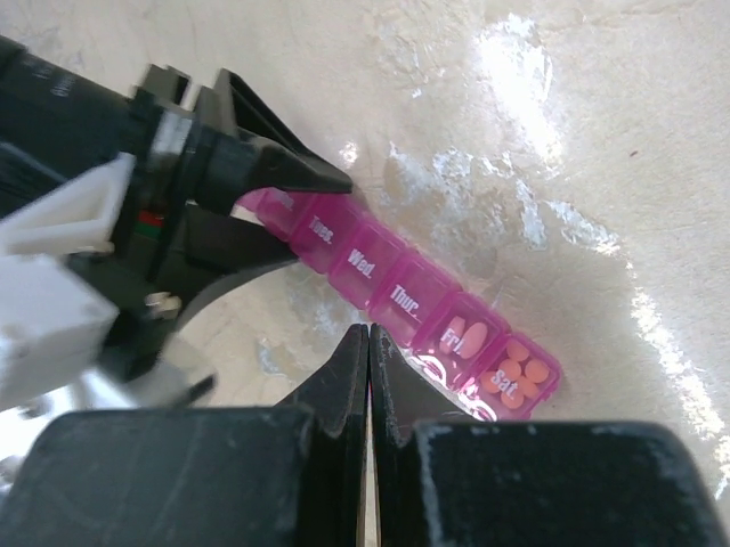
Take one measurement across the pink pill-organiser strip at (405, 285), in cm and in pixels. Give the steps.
Actual size ≈ 3.7 cm
Edges: (376, 322), (426, 260)
Size in pixels = √((426 - 376)² + (322 - 260)²) = 80 px
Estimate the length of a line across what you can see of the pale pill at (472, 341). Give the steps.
Actual size ≈ 1.7 cm
Edges: (464, 358), (481, 323)
Size in pixels = √((481 - 464)² + (358 - 323)²) = 39 px
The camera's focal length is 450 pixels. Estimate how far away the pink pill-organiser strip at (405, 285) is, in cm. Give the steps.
Distance from the camera = focal length × actual size / size in pixels = 450 × 3.7 / 80 = 20.8 cm
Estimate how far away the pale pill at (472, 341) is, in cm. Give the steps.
Distance from the camera = focal length × actual size / size in pixels = 450 × 1.7 / 39 = 19.6 cm
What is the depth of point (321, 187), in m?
0.20
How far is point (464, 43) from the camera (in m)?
0.22
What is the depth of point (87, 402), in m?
0.09
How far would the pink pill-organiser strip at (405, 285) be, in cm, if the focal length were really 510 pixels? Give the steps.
Distance from the camera = focal length × actual size / size in pixels = 510 × 3.7 / 80 = 23.6 cm
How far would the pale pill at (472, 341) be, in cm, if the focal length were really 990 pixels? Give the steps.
Distance from the camera = focal length × actual size / size in pixels = 990 × 1.7 / 39 = 43.2 cm
